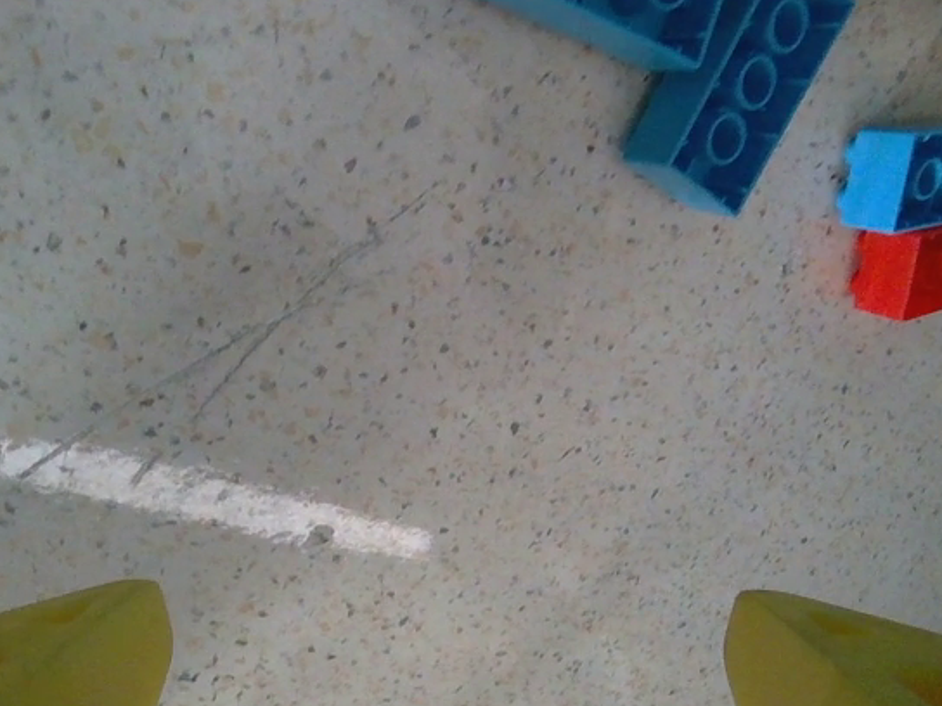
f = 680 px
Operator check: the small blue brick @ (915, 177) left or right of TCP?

right

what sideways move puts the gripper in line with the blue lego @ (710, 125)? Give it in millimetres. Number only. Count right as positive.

+68

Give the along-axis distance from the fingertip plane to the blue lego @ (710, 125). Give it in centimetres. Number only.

12.0

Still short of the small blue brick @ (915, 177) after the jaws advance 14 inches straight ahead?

no

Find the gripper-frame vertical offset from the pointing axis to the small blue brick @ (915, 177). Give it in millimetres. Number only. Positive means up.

+32

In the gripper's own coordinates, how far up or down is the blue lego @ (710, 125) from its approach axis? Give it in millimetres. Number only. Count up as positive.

+51

